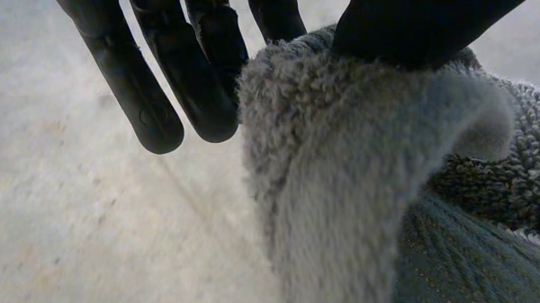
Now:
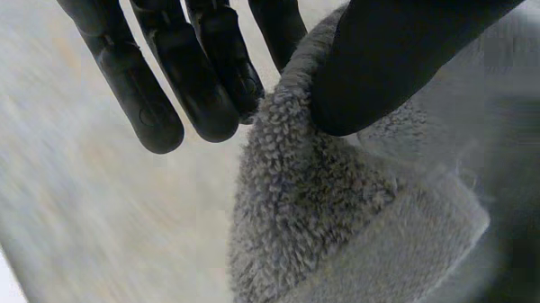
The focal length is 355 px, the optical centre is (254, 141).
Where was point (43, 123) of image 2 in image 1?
out of view
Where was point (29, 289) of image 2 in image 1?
out of view
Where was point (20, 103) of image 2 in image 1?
out of view
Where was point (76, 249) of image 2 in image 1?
out of view
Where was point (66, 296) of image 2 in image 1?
out of view
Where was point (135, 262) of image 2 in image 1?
out of view
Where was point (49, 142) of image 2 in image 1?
out of view
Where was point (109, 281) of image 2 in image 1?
out of view
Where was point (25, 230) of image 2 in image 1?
out of view
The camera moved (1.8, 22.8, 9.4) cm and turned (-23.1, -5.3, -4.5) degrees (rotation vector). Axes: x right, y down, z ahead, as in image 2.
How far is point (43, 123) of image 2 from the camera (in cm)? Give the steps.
Same point in image 1: out of view, so can't triangulate
Estimated depth ≈ 56.4 cm
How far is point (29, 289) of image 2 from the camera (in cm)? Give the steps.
Same point in image 1: out of view, so can't triangulate
Estimated depth ≈ 52.0 cm
